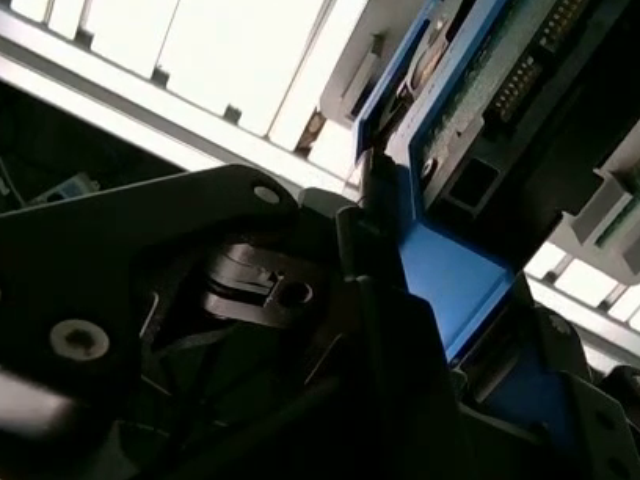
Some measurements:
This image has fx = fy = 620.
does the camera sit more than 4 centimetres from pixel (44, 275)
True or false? True.
